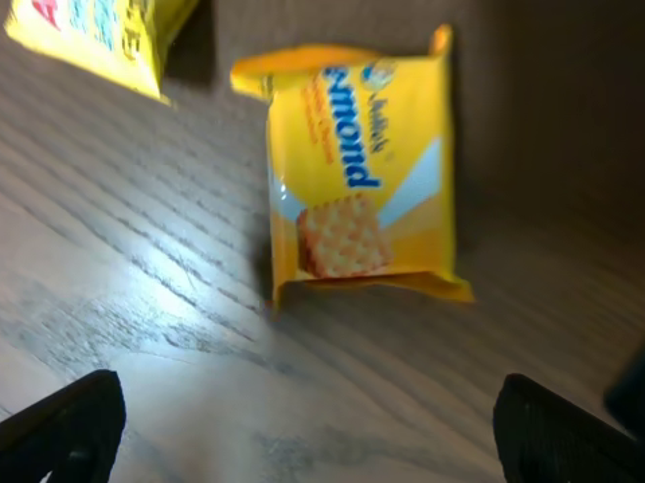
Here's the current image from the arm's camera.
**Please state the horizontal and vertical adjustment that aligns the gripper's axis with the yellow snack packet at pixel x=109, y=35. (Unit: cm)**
4.9 cm left, then 7.1 cm up

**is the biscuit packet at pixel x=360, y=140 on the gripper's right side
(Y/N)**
Y

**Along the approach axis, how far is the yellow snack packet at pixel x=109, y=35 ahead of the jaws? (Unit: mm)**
~50 mm

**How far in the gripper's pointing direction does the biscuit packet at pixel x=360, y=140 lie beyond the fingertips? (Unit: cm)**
~4.3 cm

